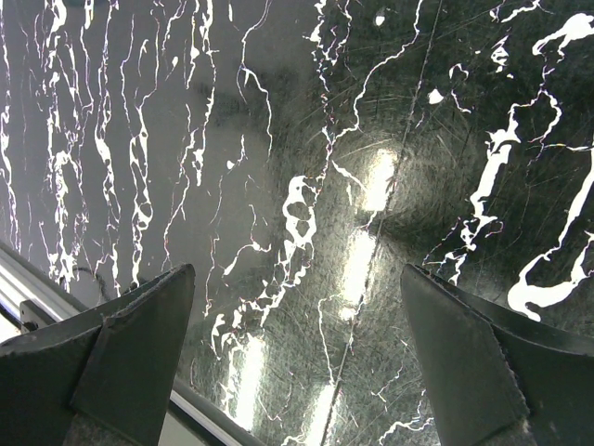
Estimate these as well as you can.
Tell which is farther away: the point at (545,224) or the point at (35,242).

the point at (35,242)

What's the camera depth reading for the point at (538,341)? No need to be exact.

73 millimeters

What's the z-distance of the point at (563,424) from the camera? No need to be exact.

62 millimeters

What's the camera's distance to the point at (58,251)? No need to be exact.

408 millimeters

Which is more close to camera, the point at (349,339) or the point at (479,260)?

the point at (479,260)

